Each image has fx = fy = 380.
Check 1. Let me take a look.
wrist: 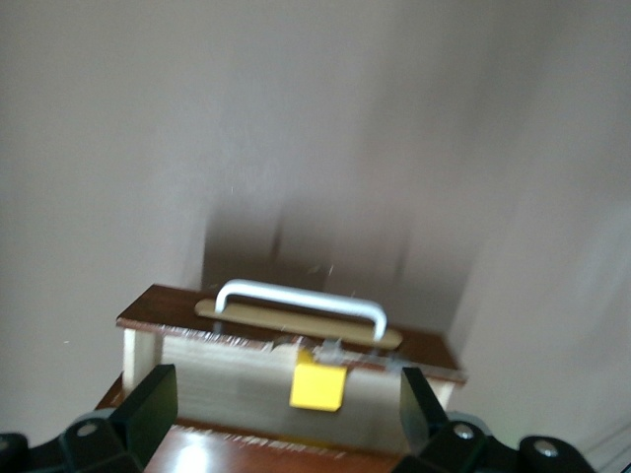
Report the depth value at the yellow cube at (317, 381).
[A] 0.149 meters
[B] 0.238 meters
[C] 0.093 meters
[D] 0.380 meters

[D]

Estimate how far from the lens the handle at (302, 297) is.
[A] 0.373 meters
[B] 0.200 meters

[A]

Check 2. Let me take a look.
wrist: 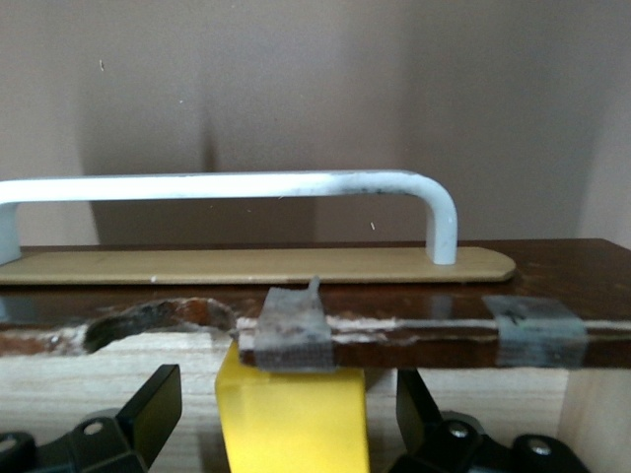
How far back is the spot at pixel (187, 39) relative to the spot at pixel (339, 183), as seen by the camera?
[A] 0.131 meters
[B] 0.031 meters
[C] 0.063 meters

[A]

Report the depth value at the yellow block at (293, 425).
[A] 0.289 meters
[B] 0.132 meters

[B]

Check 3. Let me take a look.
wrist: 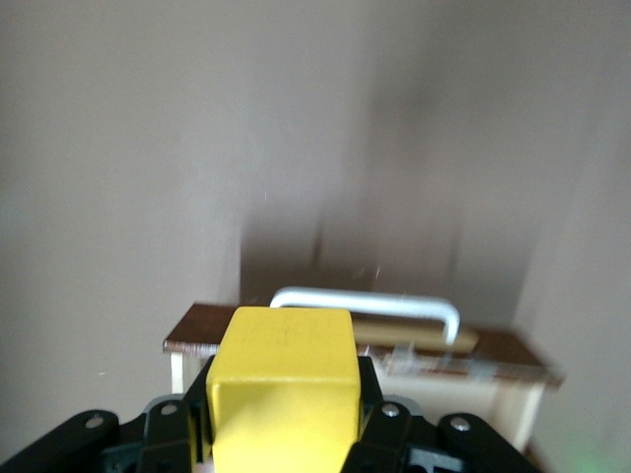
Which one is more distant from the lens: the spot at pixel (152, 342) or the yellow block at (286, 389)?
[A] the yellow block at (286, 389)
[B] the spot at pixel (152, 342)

[B]

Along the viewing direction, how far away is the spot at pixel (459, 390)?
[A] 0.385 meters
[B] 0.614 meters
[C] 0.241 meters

[A]

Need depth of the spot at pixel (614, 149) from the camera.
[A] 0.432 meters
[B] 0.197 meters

[A]

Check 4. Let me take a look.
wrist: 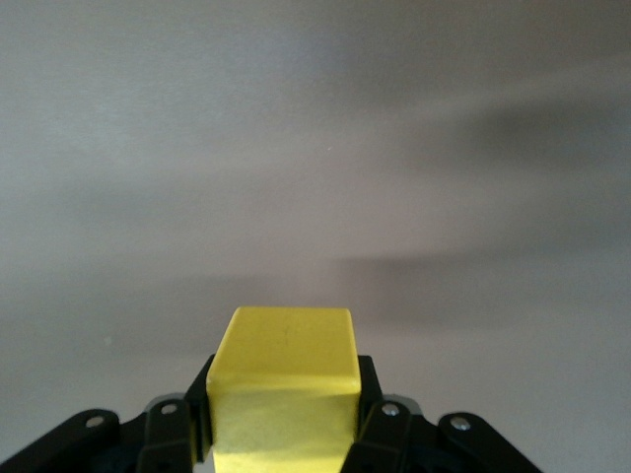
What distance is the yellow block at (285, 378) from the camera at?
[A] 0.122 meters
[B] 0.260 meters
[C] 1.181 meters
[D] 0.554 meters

[A]

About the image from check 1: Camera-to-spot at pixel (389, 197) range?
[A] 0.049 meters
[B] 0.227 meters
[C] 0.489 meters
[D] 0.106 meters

[C]

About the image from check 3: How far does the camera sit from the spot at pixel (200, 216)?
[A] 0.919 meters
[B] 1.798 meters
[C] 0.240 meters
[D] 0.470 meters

[D]

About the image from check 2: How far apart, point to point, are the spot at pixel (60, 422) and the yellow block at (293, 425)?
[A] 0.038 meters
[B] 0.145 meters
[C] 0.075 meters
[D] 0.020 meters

[B]

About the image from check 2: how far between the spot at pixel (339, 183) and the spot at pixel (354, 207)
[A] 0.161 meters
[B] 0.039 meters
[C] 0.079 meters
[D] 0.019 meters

[A]

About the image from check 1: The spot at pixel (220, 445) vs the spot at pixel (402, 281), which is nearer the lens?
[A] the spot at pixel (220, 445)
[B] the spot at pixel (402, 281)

[A]

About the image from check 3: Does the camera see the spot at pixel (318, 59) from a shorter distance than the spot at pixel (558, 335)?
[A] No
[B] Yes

[B]

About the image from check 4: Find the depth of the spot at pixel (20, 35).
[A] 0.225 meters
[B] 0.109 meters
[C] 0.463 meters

[A]

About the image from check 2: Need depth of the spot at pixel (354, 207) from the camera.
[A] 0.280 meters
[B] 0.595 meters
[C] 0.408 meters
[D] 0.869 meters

[A]

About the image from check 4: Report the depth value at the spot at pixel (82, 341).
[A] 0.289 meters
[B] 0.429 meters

[A]

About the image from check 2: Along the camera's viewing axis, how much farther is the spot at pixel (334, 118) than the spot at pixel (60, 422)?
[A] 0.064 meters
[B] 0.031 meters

[A]

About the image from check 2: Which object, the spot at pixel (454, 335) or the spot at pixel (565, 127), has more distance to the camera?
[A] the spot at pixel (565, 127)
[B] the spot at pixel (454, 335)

[A]

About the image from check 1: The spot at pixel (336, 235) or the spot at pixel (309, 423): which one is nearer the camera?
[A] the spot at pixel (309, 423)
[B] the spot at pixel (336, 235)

[A]

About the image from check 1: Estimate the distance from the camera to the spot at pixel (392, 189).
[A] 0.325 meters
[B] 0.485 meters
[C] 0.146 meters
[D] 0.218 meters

[B]

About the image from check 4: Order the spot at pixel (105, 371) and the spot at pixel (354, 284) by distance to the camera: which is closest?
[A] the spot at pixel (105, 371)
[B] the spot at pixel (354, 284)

[B]

